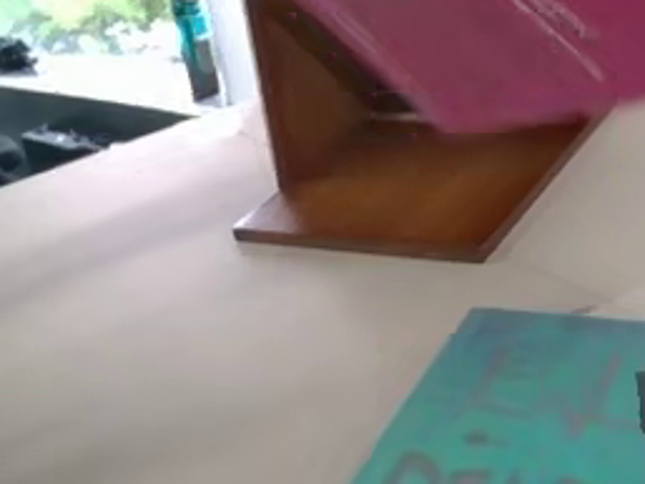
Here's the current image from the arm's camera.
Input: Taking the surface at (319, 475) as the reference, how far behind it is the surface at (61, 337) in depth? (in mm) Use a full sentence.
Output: Along the viewing axis, the surface at (61, 337) lies beyond the surface at (319, 475) by 141 millimeters.
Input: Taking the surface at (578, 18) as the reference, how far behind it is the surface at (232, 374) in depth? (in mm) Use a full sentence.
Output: Along the viewing axis, the surface at (232, 374) lies beyond the surface at (578, 18) by 100 millimeters.
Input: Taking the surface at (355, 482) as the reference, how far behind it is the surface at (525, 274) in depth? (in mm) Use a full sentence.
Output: Along the viewing axis, the surface at (525, 274) lies beyond the surface at (355, 482) by 150 millimeters.
